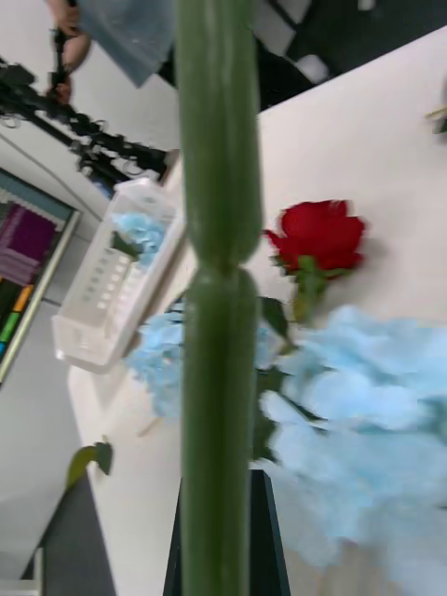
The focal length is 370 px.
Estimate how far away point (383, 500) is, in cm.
14.9
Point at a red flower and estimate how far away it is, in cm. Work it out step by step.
Position in the image: (328, 233)
Opposite edges: (268, 238), (362, 233)
Size in pixels = sqrt((362 - 268)**2 + (238 - 233)**2) = 94 px
Actual size ~ 8.0 cm
Distance = focal length * actual size / size in pixels = 370 * 8.0 / 94 = 31.5 cm
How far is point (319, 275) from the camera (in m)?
0.33
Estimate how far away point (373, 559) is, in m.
0.23
